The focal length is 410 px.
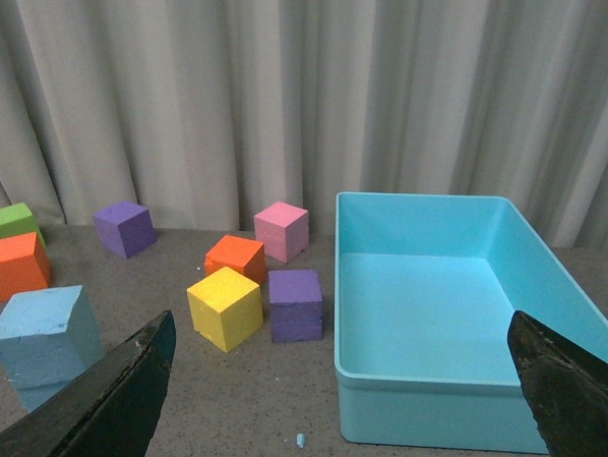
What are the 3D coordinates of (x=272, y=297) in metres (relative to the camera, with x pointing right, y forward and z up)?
(-0.033, 0.437, -0.075)

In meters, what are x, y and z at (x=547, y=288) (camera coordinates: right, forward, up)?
(0.265, 0.439, -0.065)

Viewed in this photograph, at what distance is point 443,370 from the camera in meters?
0.428

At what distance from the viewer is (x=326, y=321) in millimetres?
493

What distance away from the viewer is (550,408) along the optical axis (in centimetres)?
8.4

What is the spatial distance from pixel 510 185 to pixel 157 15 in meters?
0.583

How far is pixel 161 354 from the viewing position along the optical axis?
8.9 centimetres

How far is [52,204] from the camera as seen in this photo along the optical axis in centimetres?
69.1

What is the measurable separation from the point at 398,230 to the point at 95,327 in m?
0.416

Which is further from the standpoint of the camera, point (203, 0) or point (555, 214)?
point (555, 214)

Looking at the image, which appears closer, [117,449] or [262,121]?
[117,449]

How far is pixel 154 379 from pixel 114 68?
624mm

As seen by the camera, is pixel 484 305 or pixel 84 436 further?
pixel 484 305

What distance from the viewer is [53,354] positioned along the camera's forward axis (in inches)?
13.42

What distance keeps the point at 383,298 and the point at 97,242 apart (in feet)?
1.530

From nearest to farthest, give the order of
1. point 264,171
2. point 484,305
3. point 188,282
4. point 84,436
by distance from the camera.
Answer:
point 84,436 → point 484,305 → point 188,282 → point 264,171

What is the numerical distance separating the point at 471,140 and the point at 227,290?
447 millimetres

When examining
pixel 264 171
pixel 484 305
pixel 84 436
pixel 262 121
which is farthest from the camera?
pixel 264 171

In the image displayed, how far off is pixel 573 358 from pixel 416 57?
1.979 ft

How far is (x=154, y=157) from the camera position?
0.657m

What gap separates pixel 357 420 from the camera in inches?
13.22

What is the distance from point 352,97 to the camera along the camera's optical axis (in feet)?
1.953

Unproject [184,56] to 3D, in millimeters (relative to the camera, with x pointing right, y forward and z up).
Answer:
(-165, 557, 238)
